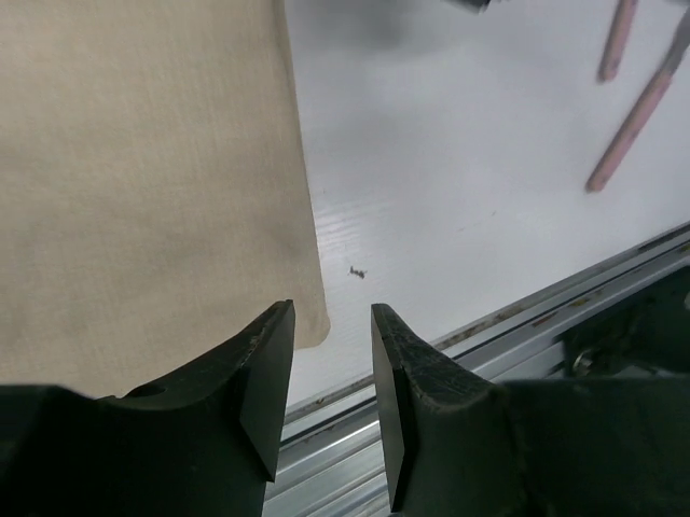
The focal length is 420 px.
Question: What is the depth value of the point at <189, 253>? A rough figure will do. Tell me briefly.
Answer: Roughly 221mm from the viewpoint.

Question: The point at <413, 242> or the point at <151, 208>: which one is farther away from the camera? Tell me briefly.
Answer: The point at <413, 242>.

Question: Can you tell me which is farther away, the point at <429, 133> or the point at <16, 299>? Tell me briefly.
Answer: The point at <429, 133> sits farther back.

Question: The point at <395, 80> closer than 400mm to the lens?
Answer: yes

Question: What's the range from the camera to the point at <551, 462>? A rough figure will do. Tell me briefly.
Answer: 30mm from the camera.

